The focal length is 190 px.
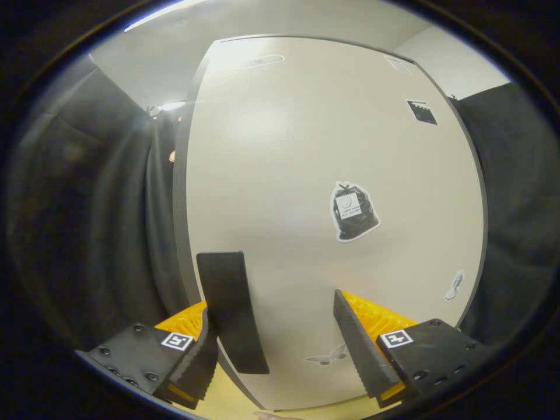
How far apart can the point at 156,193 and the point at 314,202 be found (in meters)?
0.82

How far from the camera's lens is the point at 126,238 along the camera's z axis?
58.8cm

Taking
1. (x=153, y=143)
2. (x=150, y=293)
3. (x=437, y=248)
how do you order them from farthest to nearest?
(x=153, y=143), (x=150, y=293), (x=437, y=248)

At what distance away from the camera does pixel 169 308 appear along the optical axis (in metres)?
0.65

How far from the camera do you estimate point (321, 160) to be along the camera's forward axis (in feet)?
0.43

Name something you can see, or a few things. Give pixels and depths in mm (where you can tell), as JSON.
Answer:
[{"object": "small dark square", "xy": [422, 112]}, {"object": "butterfly", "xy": [328, 355]}, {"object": "shoe cabinet door", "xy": [284, 163]}, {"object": "flat black handle", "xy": [231, 309]}, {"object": "black bag", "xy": [354, 211], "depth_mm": 126}]

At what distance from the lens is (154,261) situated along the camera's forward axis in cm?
67.5

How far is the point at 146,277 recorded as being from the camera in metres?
0.63

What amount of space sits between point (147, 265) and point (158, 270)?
5.5 centimetres

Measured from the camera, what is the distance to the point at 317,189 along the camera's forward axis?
12.8 centimetres

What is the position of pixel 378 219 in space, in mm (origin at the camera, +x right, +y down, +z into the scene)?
(71, 7, 125)

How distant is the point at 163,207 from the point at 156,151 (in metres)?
0.31

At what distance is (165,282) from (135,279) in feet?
0.47

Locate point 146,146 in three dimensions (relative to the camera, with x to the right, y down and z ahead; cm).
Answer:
(-64.2, -35.7, 70.4)

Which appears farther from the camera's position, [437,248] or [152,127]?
[152,127]

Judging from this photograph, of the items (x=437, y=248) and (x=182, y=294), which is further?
(x=182, y=294)

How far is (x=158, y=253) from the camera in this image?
26.65 inches

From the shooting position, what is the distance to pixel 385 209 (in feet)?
0.41
